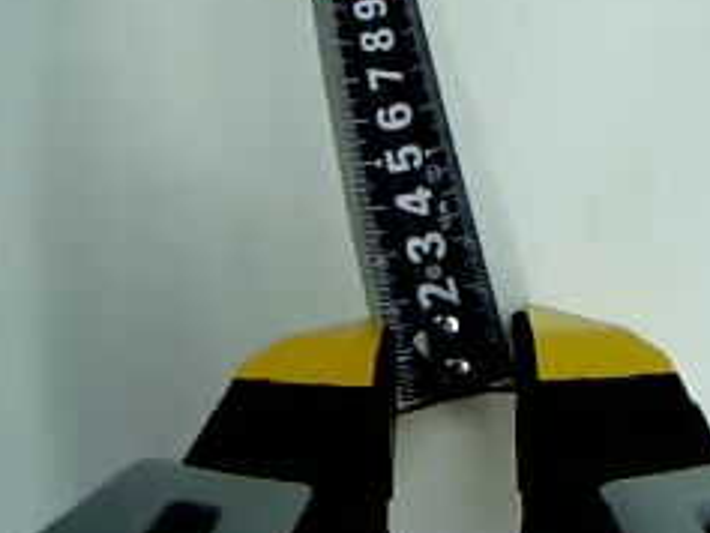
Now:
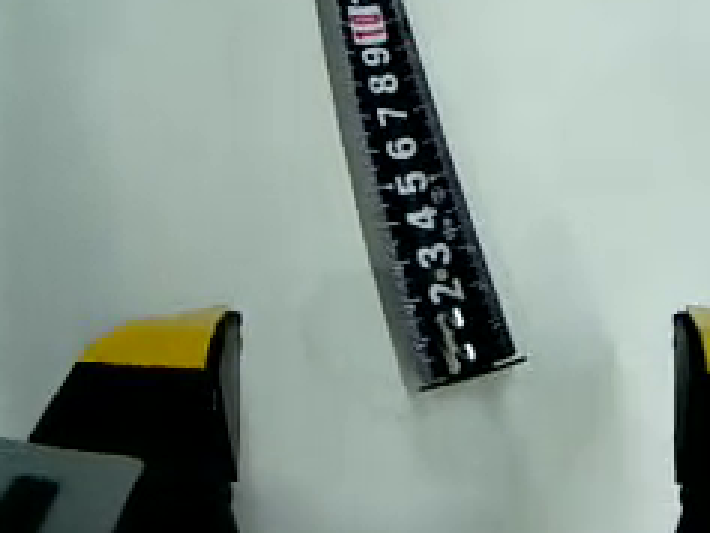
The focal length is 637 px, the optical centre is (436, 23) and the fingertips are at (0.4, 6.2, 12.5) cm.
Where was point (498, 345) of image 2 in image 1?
[494, 358]
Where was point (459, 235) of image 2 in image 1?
[456, 224]
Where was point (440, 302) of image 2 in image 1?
[429, 304]
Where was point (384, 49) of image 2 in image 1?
out of view
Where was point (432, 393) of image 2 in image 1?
[414, 413]
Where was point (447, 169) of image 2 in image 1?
[445, 142]
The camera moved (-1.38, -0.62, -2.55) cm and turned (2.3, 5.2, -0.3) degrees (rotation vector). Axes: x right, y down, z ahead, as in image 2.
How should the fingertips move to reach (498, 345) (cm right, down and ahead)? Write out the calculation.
Match in image 1: (494, 358)
Lens distortion: noticeable, but triangulation still works here
Without the rotation = (494, 358) rotated by (-2.3, -5.2, 0.3) degrees = (435, 390)
Disparity in x = 435 − 498 = -63 px
Pixels from centre = 435 − 436 = -1 px
Depth = (focal length × move right − pixels from centre × move ahead) / disparity = (637 × (-1.38) − (-1) × (-2.55)) / (-63) = (-879.06 − 2.55) / (-63) = -881.61 / (-63) = 14.0 cm
Right of the camera ≈ 1.5 cm
Down from the camera ≈ 7.8 cm
Offset = (right, down, depth) − fingertips = (1.5, 7.8, 14.0) − (0.4, 6.2, 12.5) = (1.1, 1.6, 1.5) cm
Is that point where the fingertips would close? maybe
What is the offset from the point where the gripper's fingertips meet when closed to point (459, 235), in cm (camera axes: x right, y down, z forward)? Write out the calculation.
Match in image 1: (456, 224)
Lens distortion: small
Without the rotation = (456, 224) rotated by (-2.3, -5.2, 0.3) degrees = (397, 253)
Disparity in x = 397 − 459 = -62 px
Pixels from centre = 397 − 436 = -39 px
Depth = (focal length × move right − pixels from centre × move ahead) / disparity = (637 × (-1.38) − (-39) × (-2.55)) / (-62) = (-879.06 − 99.45) / (-62) = -978.51 / (-62) = 15.8 cm
Right of the camera ≈ 0.6 cm
Down from the camera ≈ 5.5 cm
Offset = (right, down, depth) − fingertips = (0.6, 5.5, 15.8) − (0.4, 6.2, 12.5) = (0.2, -0.7, 3.3) cm
Is that point where the fingertips would close? no
